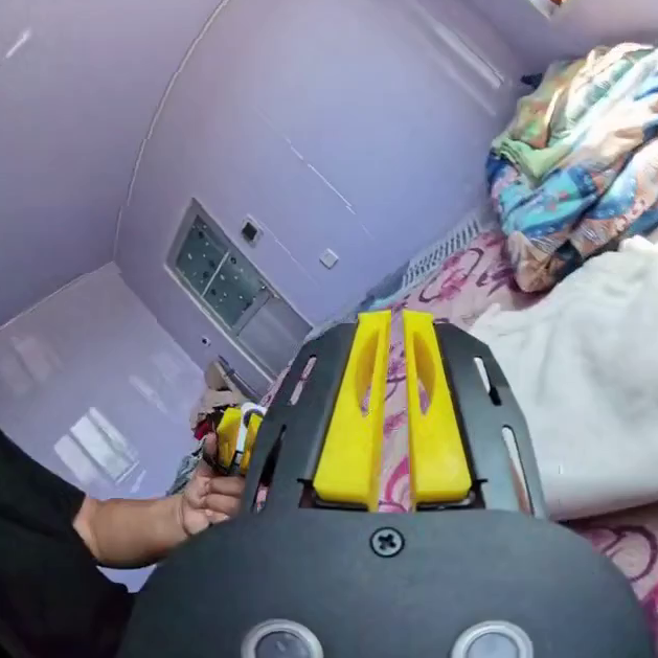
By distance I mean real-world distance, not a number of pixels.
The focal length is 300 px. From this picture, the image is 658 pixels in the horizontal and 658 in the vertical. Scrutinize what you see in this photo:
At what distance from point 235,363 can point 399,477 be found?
2.55m

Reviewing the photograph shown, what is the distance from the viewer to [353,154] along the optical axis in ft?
4.57

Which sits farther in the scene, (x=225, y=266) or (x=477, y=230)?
(x=225, y=266)

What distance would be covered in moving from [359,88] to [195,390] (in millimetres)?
2934

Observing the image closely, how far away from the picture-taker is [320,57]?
1.18 m

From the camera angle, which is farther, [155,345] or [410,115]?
[155,345]

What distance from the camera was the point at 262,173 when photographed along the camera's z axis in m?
1.66

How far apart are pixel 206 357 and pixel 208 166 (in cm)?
177.7

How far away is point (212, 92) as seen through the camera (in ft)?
4.96

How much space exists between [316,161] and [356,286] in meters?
0.76

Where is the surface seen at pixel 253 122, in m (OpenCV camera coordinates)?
(-0.509, -1.203, 1.516)

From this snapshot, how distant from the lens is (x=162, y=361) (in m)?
2.87

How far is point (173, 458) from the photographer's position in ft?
8.04

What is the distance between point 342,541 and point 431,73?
1637 millimetres

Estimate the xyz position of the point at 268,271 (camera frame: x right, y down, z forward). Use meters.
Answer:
(-0.423, -0.386, 2.013)

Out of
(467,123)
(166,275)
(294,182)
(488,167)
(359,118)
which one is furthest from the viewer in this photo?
(166,275)

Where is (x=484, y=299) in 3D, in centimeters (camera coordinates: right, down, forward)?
(30.0, -5.6, 51.7)

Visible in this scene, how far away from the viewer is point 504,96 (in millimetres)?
930

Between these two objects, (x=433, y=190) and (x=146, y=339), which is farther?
(x=146, y=339)

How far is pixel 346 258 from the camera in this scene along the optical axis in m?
1.72

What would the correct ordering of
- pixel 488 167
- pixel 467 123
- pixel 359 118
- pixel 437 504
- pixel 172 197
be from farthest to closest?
pixel 172 197, pixel 359 118, pixel 467 123, pixel 488 167, pixel 437 504

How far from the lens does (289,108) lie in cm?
139.5

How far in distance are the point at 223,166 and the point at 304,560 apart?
84.58 inches
